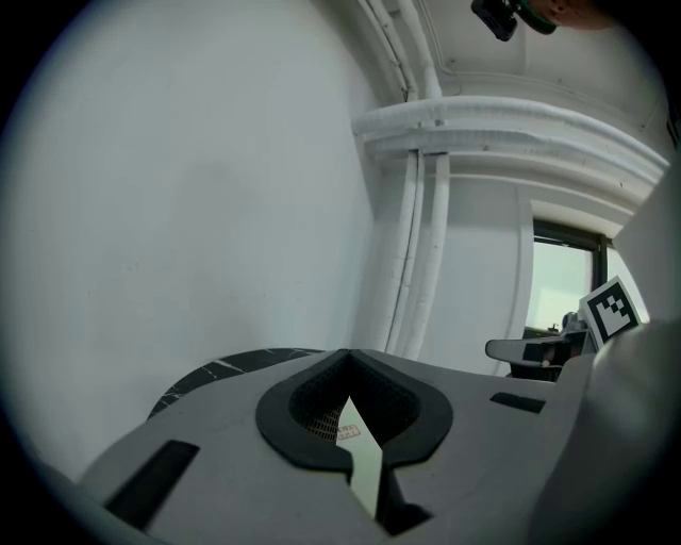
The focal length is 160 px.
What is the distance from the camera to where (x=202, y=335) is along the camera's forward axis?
14.83 inches

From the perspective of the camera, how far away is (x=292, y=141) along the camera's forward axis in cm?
50.5

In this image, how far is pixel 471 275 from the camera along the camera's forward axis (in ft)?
2.702

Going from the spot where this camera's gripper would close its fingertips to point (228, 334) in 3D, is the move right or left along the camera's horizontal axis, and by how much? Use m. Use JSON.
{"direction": "left", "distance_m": 0.384}

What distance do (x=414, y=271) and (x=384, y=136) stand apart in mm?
867

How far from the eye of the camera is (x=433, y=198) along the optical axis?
0.836 meters

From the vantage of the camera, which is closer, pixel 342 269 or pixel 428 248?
pixel 428 248

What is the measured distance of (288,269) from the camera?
626 millimetres

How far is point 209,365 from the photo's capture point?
1.186ft

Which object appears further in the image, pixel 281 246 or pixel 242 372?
pixel 281 246

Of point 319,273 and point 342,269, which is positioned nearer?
point 319,273

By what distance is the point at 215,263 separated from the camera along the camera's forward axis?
39.8 cm

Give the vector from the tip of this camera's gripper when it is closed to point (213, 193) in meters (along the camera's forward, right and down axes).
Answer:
(0.243, -0.370, -0.276)

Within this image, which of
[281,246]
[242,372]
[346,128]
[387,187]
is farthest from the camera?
[387,187]

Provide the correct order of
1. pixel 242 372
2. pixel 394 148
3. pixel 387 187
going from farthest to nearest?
1. pixel 387 187
2. pixel 394 148
3. pixel 242 372

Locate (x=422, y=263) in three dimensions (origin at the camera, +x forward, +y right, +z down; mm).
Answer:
(822, 440, -48)

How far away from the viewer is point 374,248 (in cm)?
115.2

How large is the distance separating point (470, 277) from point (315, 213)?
958 mm

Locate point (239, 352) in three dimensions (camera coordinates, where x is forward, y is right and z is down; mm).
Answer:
(483, -365, 289)

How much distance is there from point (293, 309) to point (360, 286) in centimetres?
59.1

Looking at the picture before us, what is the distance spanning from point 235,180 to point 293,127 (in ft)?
1.089

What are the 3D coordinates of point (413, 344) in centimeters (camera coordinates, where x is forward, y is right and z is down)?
(76.3, 37.4, 38.0)

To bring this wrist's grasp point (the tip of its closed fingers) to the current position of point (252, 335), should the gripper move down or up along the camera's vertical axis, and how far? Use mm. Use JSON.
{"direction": "down", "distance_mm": 181}

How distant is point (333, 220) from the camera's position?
79.4 cm

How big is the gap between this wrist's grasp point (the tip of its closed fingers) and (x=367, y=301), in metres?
1.055

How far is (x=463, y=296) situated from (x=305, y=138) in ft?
3.855

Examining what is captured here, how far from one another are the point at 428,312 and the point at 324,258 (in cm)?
60.4
